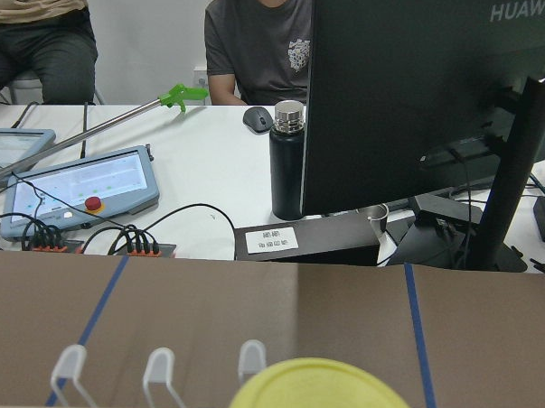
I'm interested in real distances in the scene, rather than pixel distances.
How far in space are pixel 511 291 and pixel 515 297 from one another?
0.011m

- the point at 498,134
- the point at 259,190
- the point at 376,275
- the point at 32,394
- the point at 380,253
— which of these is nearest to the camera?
the point at 32,394

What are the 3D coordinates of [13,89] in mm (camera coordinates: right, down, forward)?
(-996, -439, 1591)

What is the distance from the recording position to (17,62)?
1500mm

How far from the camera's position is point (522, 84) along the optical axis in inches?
21.81

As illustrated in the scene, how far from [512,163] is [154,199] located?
2.061ft

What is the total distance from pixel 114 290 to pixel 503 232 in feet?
1.819

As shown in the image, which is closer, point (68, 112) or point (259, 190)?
point (259, 190)

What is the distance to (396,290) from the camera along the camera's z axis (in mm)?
544

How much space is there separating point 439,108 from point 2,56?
5.084 ft

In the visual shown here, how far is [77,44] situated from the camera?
1482 mm

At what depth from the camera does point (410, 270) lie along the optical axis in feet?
1.846

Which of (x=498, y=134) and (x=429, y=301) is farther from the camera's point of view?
(x=498, y=134)

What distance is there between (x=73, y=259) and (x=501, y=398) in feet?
1.860

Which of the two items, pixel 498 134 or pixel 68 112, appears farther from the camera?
pixel 68 112

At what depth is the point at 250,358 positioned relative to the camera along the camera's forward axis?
1.007 feet

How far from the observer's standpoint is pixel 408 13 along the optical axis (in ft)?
1.456

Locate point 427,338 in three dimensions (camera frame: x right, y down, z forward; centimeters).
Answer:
(18.0, 15.6, 48.9)

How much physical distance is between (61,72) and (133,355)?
1.235 meters

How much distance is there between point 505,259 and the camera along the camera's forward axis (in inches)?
27.25

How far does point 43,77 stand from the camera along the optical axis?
1.408 m

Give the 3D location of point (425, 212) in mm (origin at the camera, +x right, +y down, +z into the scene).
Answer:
(261, 15, 715)

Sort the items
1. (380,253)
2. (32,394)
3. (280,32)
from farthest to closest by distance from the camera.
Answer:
1. (280,32)
2. (380,253)
3. (32,394)
